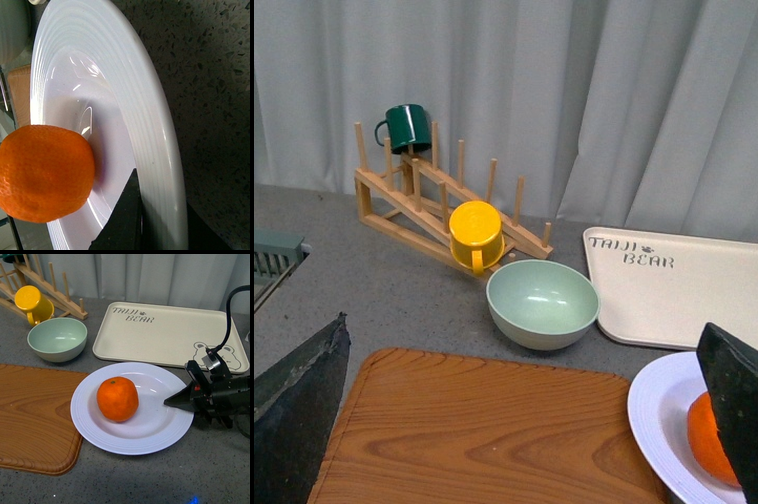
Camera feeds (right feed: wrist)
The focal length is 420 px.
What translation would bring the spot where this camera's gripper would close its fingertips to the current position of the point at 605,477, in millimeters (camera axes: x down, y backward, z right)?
(180, -270, 83)

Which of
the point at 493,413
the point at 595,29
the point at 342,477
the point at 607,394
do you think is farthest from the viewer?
the point at 595,29

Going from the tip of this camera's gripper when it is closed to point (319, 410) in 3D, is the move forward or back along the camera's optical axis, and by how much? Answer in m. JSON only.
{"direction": "back", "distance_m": 0.021}

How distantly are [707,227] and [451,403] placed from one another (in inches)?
22.85

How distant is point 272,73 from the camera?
671mm

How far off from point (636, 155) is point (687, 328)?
30.6cm

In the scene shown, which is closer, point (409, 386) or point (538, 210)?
point (409, 386)

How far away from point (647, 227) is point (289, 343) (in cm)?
60.8

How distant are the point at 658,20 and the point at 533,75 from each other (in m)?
0.188

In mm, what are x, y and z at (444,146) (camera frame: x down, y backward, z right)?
(-179, -708, -105)

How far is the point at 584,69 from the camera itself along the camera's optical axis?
2.144 feet

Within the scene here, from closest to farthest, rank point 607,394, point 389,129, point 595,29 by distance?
1. point 607,394
2. point 595,29
3. point 389,129

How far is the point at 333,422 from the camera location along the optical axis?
0.089 m

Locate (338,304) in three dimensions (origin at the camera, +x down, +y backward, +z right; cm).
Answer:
(6.8, -53.8, -22.0)

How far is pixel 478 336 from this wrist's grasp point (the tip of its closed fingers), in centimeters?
42.0

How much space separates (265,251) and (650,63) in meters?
0.644

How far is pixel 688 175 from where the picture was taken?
0.713 meters

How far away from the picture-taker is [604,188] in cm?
73.9

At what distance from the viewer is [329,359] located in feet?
0.276

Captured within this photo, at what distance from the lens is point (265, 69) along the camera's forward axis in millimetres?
667

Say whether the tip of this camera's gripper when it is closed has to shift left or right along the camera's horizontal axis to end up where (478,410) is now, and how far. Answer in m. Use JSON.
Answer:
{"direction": "left", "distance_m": 0.031}

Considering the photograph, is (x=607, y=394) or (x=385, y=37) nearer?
(x=607, y=394)

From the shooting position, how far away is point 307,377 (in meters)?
0.076

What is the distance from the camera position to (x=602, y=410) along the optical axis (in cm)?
43.4

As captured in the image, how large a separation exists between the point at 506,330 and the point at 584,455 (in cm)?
14.9

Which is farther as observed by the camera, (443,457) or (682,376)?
(682,376)

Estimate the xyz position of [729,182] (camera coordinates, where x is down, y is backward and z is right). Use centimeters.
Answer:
(-11.7, -72.4, 37.4)
